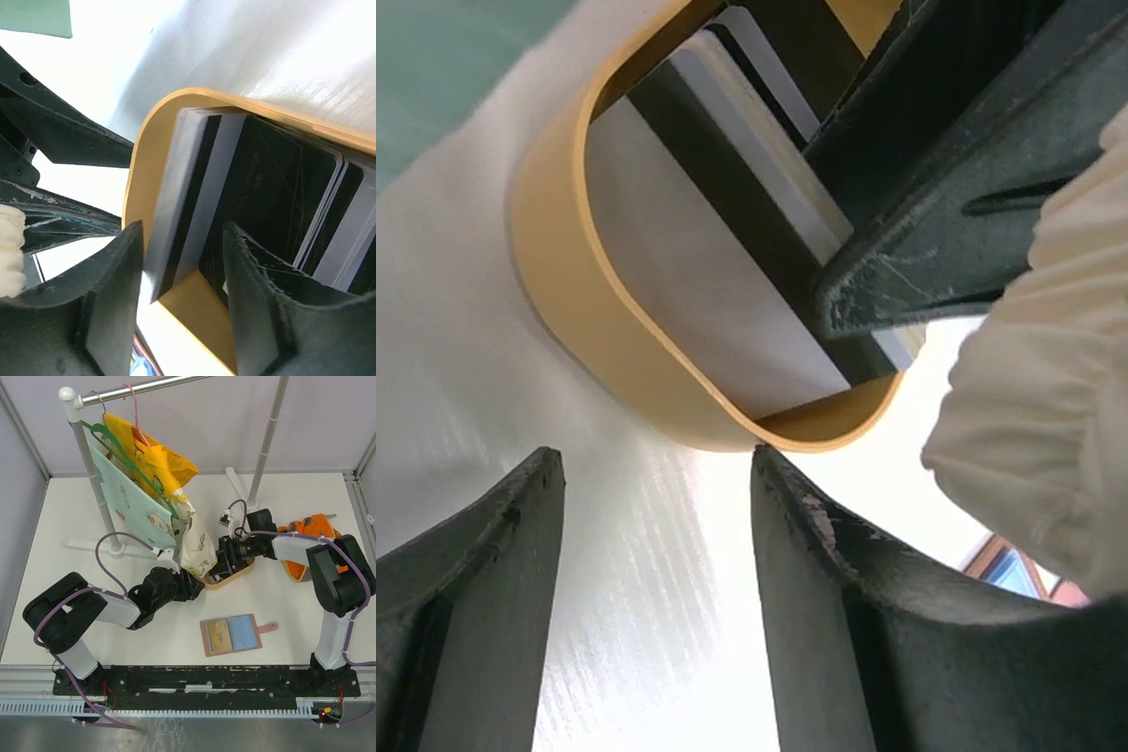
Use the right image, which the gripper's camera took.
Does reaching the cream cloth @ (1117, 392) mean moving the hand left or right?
Right, judging by the image.
